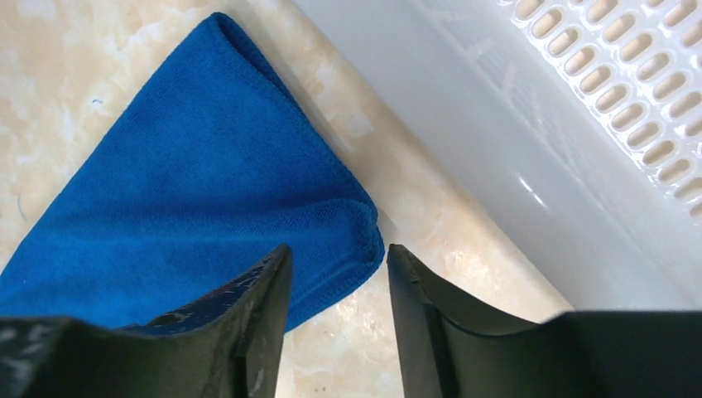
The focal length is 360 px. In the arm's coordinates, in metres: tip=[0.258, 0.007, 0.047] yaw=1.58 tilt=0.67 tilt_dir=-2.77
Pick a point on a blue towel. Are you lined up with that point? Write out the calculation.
Blue towel: at (210, 182)
Going straight down, the gripper lands at: (357, 231)
Offset right in the picture ≈ -0.083 m
Offset up in the picture ≈ 0.019 m
Picture right, in the arm's axes = (cos(yaw), sin(yaw)) = (cos(1.58), sin(1.58)) = (-0.009, 1.000)
Picture up, in the arm's axes = (-sin(yaw), cos(yaw)) = (-1.000, -0.009)
Move = offset right × picture right + offset up × picture up = -0.083 × (-0.009, 1.000) + 0.019 × (-1.000, -0.009) = (-0.018, -0.083) m
Target = tip + move = (0.258, 0.007) + (-0.018, -0.083) = (0.240, -0.076) m
Length of the move = √((-0.018)² + (-0.083)²) = 0.085 m
Lined up (within 0.02 m)? 0.085 ≥ 0.02, so no
